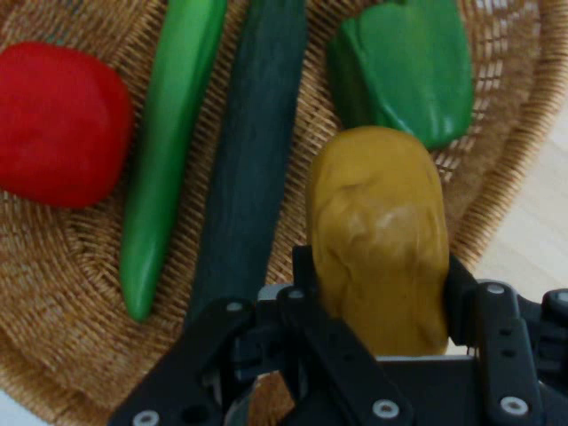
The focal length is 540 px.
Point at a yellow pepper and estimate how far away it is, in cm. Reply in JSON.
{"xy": [377, 234], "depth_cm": 15.9}
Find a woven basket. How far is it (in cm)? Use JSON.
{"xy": [74, 354], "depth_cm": 27.3}
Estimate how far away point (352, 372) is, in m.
0.10
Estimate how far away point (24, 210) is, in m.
0.28
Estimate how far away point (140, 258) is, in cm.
27.3
